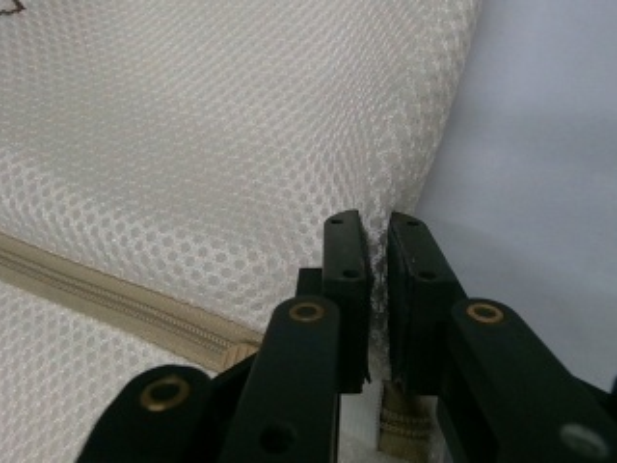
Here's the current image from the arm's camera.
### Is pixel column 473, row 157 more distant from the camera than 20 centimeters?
No.

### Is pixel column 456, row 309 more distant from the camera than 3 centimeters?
Yes.

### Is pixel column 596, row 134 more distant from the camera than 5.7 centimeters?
Yes.

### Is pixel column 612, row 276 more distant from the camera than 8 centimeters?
Yes.

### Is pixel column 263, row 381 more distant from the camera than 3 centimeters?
Yes.

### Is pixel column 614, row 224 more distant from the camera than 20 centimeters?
No.

